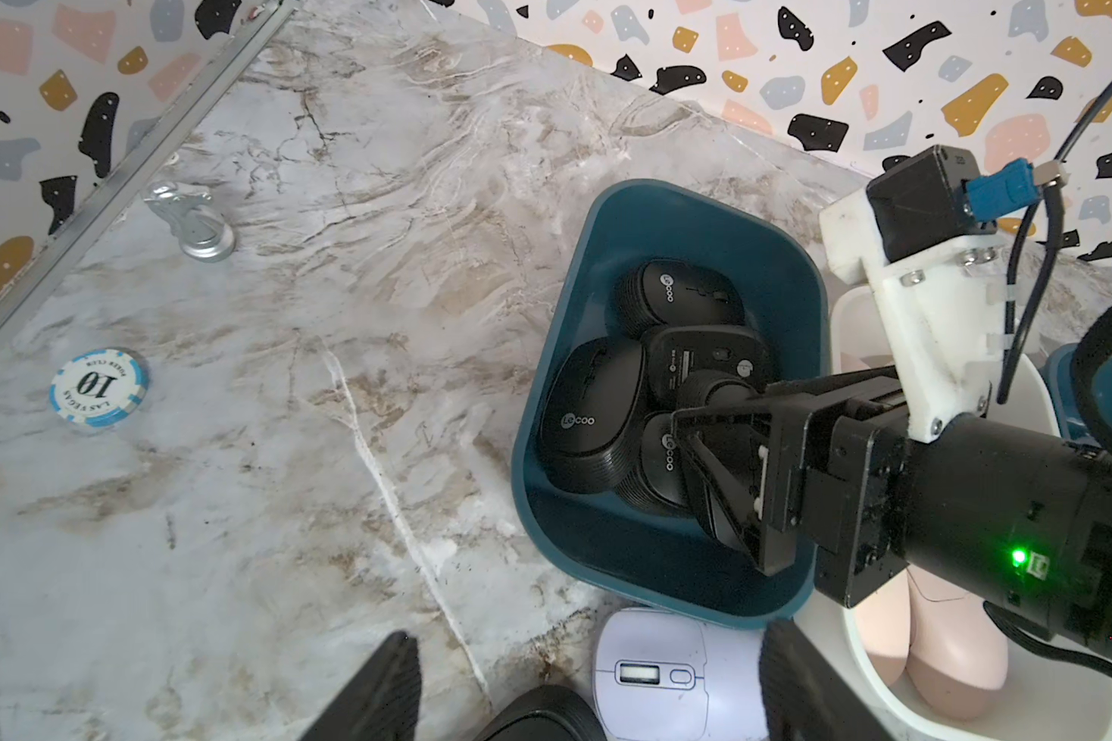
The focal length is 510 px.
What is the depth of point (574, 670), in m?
0.271
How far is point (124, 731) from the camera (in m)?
0.223
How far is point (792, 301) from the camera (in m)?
0.349
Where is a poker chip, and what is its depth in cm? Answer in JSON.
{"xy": [102, 382], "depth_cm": 27.3}
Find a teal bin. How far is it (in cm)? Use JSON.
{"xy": [653, 559], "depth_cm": 29.6}
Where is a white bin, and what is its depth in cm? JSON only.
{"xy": [1052, 720], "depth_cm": 27.4}
